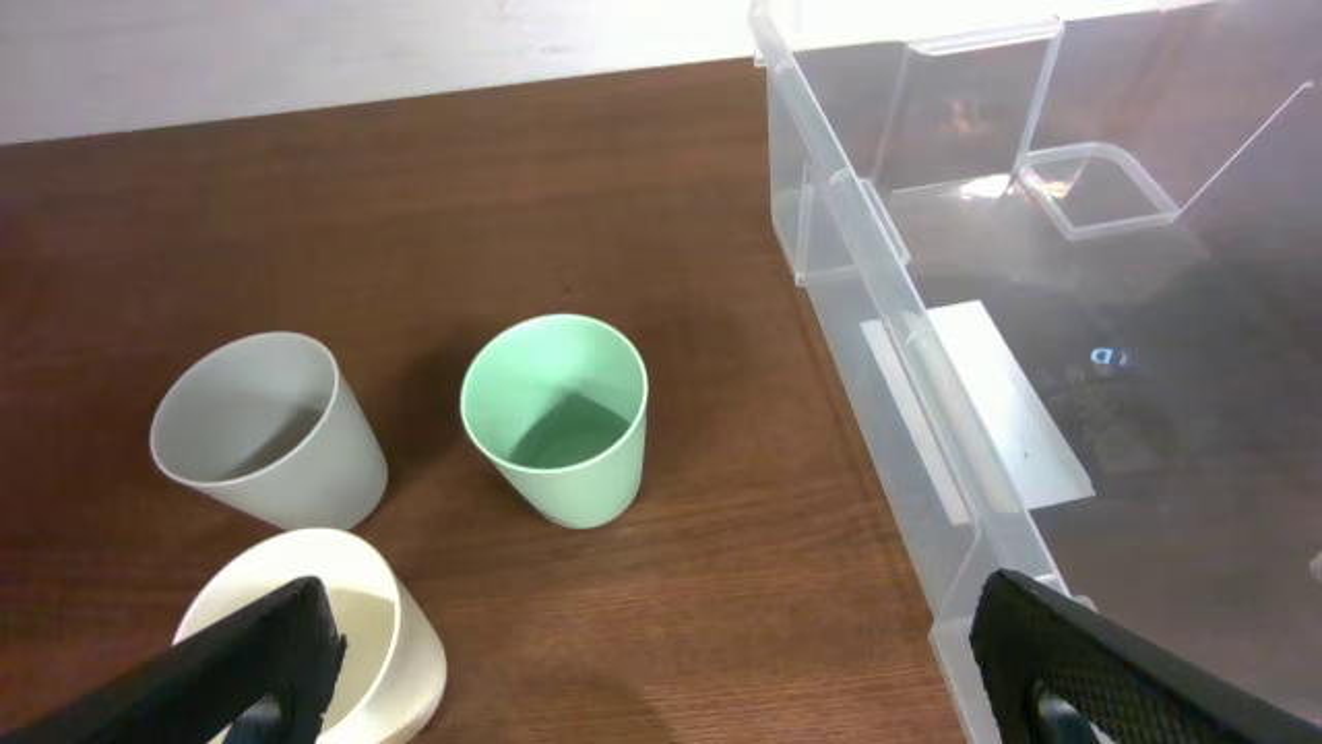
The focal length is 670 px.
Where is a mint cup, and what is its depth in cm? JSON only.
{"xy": [552, 395], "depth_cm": 33.1}
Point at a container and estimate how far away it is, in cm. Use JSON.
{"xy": [1048, 156], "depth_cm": 44.6}
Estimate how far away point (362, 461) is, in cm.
31.3
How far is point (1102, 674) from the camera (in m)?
0.070
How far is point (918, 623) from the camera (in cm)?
29.1
